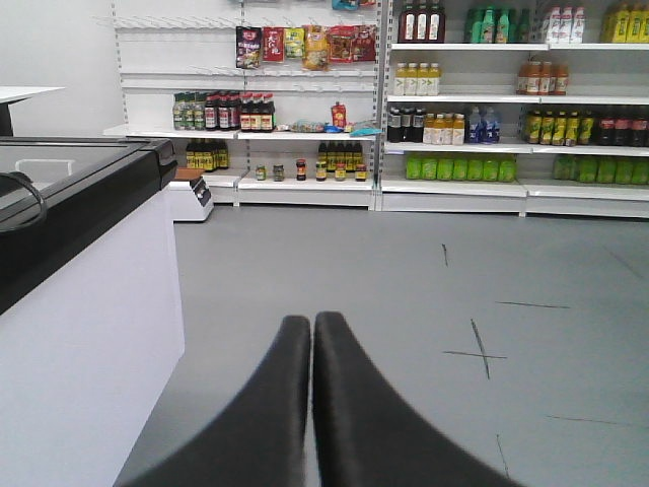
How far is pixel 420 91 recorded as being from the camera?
3125 millimetres

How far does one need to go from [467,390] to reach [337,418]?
166.8 cm

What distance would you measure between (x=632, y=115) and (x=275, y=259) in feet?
8.059

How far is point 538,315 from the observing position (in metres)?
2.032

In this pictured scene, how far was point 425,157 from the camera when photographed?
334.7cm

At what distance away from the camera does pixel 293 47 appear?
337.5cm

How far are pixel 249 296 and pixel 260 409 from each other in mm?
2117

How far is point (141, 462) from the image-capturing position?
4.386 ft

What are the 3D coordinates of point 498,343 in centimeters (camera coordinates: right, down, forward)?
(68.6, 44.2, 184.6)

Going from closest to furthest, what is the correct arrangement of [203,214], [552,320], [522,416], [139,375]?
1. [139,375]
2. [522,416]
3. [552,320]
4. [203,214]

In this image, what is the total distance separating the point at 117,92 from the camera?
3689 millimetres

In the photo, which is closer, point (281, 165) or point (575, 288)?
point (575, 288)

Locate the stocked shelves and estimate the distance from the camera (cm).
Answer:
(456,132), 314.6 cm

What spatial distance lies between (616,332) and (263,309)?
1361mm

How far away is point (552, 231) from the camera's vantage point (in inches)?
115.52

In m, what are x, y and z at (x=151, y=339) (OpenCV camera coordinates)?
(-0.313, 0.230, 0.996)

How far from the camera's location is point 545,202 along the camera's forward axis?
315.5 cm

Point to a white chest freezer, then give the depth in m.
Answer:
(91, 304), 0.758 m
